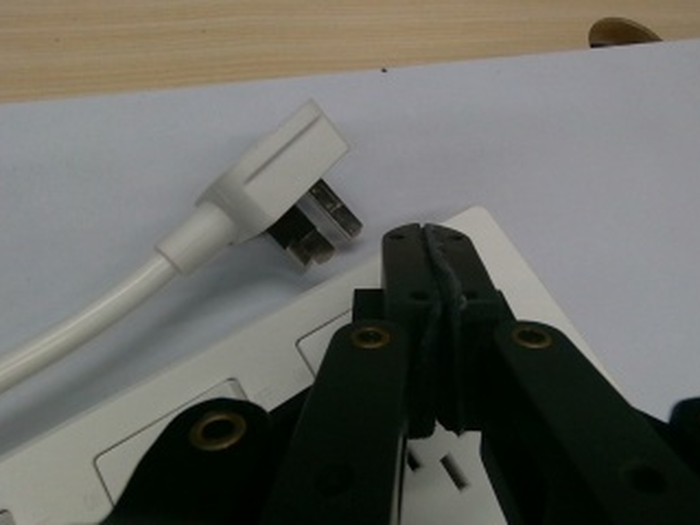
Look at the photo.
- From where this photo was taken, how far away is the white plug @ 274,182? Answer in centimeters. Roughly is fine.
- 11 centimeters
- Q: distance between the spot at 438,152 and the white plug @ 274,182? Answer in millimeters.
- 72 millimeters
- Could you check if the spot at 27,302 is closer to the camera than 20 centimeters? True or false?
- true
